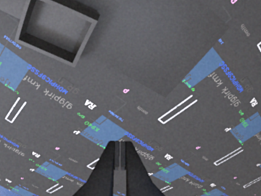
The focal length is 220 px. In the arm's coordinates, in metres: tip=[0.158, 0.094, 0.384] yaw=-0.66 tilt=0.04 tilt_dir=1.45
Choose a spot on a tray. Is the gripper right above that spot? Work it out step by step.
Tray: pixel (55, 26)
Spot straight below the gripper: (125, 3)
Error right in the picture ≈ -0.128 m
Error up in the picture ≈ -0.040 m
Picture right, in the arm's axes = (cos(yaw), sin(yaw)) = (cos(-0.66), sin(-0.66)) = (0.790, -0.613)
Picture up, in the arm's axes = (-sin(yaw), cos(yaw)) = (0.613, 0.790)
Move = error right × picture right + error up × picture up = -0.128 × (0.790, -0.613) + (-0.040) × (0.613, 0.790) = (-0.126, 0.047) m
Goal = tip + move = (0.158, 0.094) + (-0.126, 0.047) = (0.032, 0.141) m
Distance to move = √((-0.126)² + 0.047²) = 0.134 m
Lined up (within 0.02 m)? 0.134 ≥ 0.02, so no
